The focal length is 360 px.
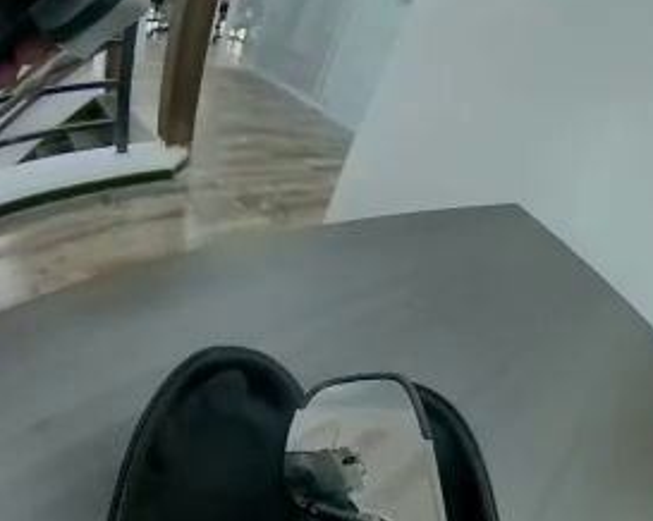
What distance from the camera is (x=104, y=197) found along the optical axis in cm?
152.3

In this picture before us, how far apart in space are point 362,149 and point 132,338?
764 mm

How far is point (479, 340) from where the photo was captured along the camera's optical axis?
0.272 metres

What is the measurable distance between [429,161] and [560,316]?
471mm

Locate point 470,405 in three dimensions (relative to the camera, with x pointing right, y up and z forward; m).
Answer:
(0.095, -0.094, 0.214)

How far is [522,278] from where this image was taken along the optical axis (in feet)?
1.275

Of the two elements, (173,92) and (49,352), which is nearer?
(49,352)

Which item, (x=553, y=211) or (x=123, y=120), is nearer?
(x=553, y=211)

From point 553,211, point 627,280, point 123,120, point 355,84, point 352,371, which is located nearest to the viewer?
point 352,371

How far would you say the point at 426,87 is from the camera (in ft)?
2.346

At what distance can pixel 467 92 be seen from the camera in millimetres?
654

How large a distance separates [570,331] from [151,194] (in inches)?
66.47

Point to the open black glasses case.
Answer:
[175, 476]

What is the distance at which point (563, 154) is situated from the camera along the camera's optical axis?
543 millimetres

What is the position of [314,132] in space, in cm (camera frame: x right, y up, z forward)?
(-10.0, 96.2, 281.6)

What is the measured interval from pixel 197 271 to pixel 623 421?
389mm

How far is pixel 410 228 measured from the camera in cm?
38.2

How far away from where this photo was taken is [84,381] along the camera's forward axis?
0.526ft
